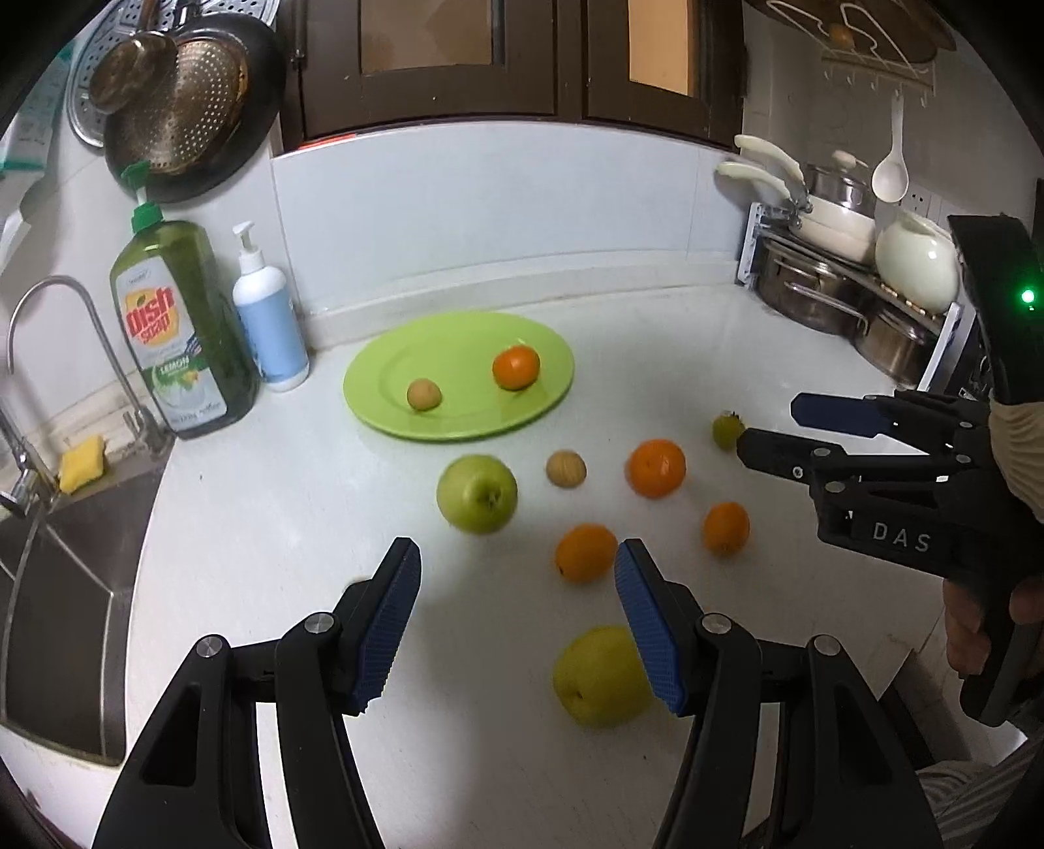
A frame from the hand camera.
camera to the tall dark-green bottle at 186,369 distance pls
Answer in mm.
approx. 283 millimetres
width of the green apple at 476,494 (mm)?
approx. 49 millimetres
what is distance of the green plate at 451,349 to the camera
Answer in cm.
approx. 42.4 centimetres
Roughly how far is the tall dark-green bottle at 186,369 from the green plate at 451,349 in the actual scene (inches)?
approx. 11.2 inches
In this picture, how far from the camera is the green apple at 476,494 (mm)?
approx. 230 millimetres
